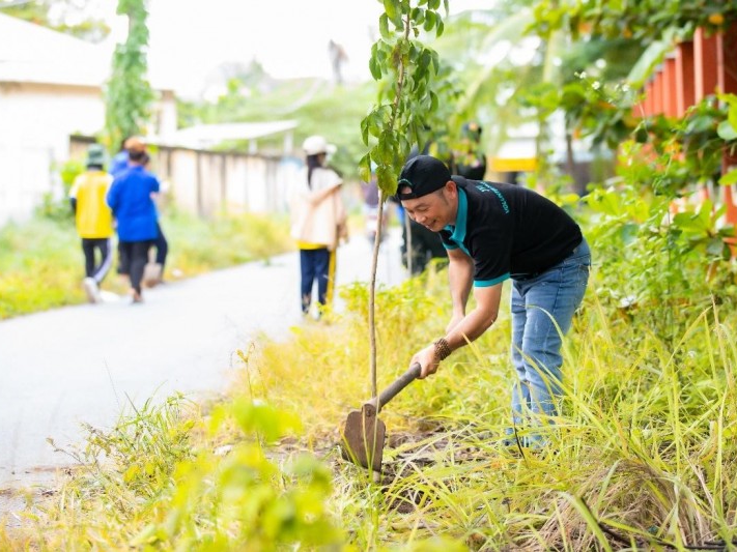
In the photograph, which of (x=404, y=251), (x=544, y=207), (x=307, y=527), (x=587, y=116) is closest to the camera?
(x=307, y=527)

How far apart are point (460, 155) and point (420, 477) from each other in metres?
6.69

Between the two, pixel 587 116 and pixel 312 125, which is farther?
pixel 312 125

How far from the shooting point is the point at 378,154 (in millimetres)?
4566

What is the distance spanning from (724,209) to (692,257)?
36 cm

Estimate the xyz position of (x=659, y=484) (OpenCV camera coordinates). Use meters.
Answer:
(0.98, 0.70, 3.70)

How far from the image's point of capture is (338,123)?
147ft

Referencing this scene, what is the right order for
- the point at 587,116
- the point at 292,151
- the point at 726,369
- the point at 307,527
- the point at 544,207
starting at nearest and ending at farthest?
1. the point at 307,527
2. the point at 726,369
3. the point at 544,207
4. the point at 587,116
5. the point at 292,151

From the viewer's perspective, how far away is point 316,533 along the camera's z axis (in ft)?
7.65

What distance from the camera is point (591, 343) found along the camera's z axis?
5018 mm

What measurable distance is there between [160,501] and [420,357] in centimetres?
135

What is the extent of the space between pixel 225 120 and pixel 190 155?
21.1 meters

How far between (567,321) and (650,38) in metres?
7.32

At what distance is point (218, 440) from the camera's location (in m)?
5.53

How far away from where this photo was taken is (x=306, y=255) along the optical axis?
10.7 m

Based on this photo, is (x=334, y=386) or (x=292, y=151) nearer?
(x=334, y=386)

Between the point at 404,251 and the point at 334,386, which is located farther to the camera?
the point at 404,251

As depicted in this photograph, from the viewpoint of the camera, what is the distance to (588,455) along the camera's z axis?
3962mm

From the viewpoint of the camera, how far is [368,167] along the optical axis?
4649 mm

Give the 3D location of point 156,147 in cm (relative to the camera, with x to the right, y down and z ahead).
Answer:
(-406, -245, 2114)

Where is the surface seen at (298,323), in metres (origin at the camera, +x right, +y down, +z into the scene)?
(-0.57, 0.38, 8.89)

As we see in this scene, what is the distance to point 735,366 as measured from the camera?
4.53m

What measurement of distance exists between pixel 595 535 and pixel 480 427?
1047 mm
